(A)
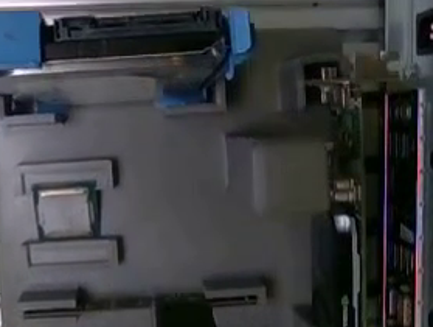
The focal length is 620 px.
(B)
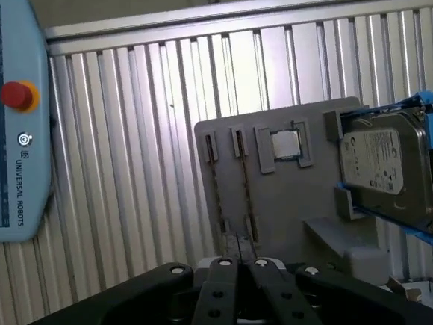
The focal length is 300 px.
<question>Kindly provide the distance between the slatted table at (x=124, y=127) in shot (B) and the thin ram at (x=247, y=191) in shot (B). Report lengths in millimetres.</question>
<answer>About 175 millimeters.</answer>
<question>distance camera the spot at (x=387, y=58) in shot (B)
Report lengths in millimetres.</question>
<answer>It's 368 millimeters away.</answer>
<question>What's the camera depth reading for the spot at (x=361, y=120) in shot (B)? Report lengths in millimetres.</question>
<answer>Looks like 298 millimeters.</answer>
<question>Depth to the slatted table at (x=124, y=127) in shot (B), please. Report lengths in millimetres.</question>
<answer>Maybe 373 millimeters.</answer>
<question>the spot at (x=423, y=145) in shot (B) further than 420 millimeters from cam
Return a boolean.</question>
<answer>False</answer>
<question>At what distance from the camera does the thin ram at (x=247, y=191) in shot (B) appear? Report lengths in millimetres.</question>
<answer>Maybe 365 millimeters.</answer>
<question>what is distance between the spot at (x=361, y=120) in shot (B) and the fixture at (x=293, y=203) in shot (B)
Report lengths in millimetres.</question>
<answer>Approximately 129 millimeters.</answer>
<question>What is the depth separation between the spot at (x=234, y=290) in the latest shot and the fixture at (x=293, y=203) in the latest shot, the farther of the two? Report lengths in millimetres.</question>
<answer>Around 277 millimeters deeper.</answer>
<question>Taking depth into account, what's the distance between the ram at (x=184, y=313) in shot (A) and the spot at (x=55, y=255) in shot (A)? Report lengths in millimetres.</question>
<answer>The distance is about 218 millimeters.</answer>
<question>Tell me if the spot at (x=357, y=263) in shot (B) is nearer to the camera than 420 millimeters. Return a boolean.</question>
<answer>True</answer>
